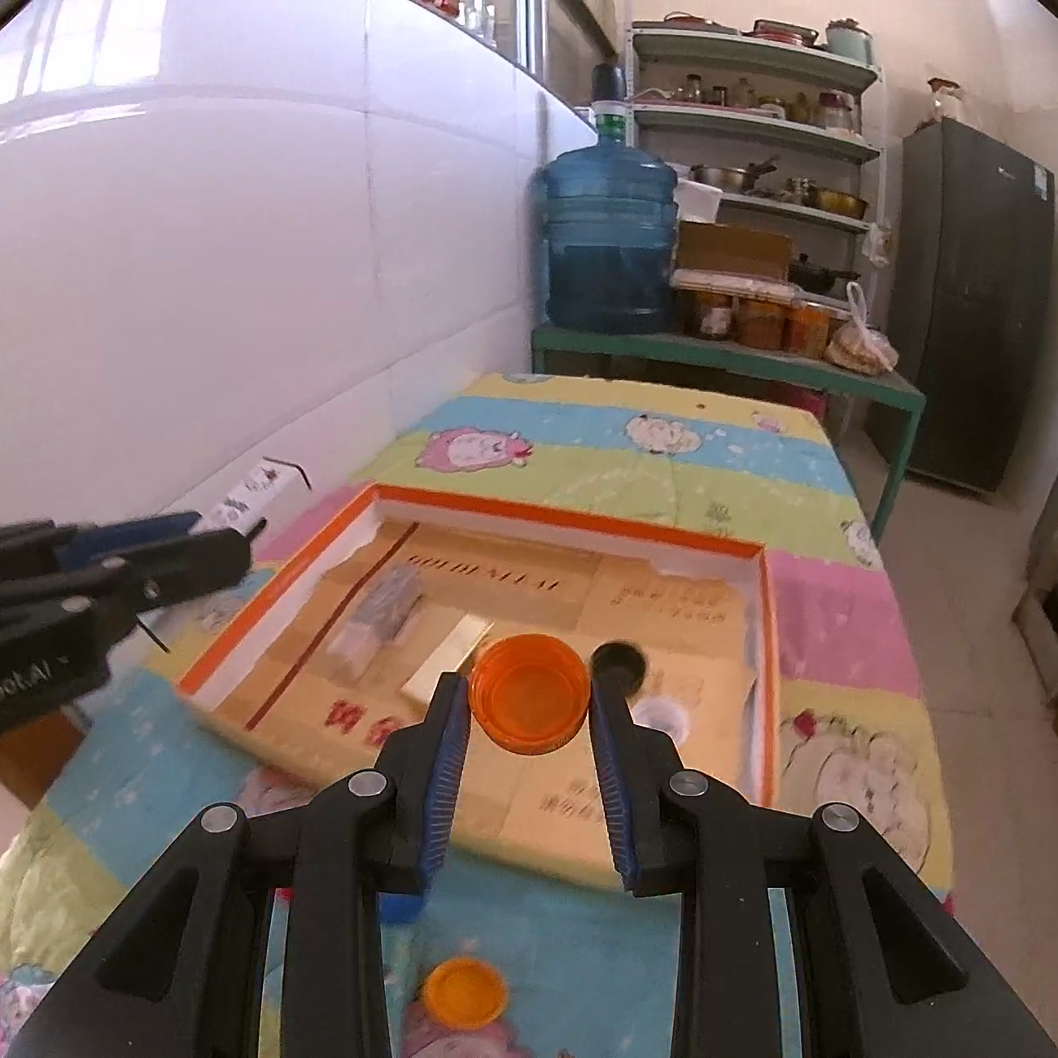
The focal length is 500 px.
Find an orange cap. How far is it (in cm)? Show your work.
Location: (531, 688)
Endpoints: (529, 633), (529, 754)
Size in pixels = 754 - 633 = 121 px
Physical size ≈ 3.1 cm
Depth = focal length * physical size / size in pixels = 500 * 3.1 / 121 = 12.8 cm
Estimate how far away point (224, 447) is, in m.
0.331
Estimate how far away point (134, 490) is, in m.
0.258
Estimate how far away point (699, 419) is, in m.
0.573
